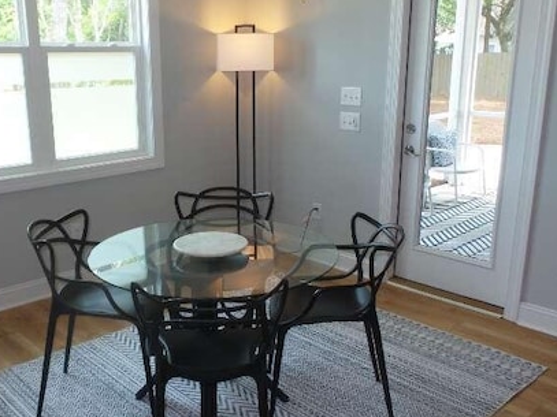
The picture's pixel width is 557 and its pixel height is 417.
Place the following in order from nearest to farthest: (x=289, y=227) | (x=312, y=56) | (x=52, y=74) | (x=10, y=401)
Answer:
(x=10, y=401), (x=289, y=227), (x=52, y=74), (x=312, y=56)

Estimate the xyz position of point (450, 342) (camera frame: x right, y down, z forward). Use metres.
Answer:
(0.92, 0.72, 3.18)

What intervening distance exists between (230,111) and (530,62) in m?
2.15

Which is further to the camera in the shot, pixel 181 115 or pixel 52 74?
pixel 181 115

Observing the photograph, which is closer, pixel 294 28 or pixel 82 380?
pixel 82 380

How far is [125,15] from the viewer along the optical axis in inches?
150

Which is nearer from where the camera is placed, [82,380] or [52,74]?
[82,380]

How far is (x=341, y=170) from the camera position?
412 centimetres

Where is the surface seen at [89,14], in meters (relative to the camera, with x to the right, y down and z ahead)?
(-1.22, -1.25, 3.61)

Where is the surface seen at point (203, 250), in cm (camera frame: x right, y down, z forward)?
(-31, 17, 231)

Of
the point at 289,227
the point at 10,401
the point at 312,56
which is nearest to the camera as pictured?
the point at 10,401

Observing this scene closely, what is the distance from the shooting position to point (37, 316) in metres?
3.35

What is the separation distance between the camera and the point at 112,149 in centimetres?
389

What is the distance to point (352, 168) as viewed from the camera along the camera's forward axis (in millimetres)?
4051

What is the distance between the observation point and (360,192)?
4.04m

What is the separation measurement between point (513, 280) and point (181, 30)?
8.88 feet

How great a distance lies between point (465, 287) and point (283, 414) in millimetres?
1753

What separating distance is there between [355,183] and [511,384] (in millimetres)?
1703

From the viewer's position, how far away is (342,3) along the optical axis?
12.7ft

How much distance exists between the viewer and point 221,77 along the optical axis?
4.39 m

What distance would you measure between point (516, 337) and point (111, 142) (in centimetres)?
277

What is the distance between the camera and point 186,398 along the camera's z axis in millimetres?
2576

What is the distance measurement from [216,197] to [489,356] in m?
1.67
